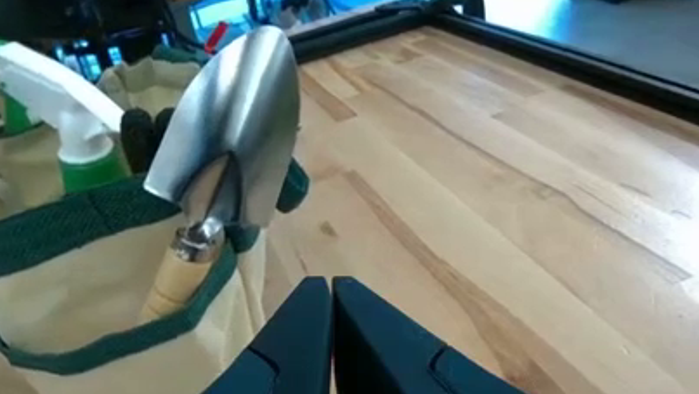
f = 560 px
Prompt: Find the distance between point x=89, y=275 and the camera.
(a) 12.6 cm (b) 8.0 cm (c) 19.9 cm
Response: c

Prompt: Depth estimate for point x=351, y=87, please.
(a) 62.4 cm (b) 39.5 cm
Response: a

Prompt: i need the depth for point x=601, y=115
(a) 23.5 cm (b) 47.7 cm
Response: b

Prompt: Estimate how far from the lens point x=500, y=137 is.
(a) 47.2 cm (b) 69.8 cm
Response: a

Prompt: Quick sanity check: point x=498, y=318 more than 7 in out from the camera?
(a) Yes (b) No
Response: a

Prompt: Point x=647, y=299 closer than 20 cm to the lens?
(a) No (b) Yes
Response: a

